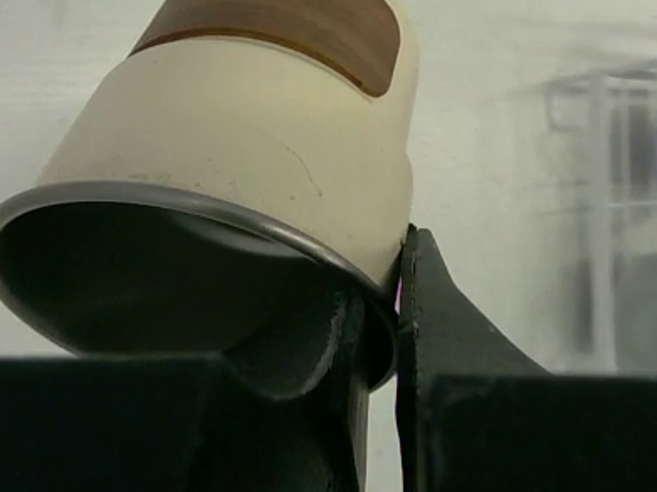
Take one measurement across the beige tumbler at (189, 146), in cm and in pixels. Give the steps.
Physical size ≈ 6.1 cm
Endpoints: (67, 134), (408, 170)
Size in pixels = √((408 - 67)² + (170 - 134)²) = 343 px
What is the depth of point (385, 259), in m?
0.114
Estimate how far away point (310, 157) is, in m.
0.107
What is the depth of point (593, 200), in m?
0.459
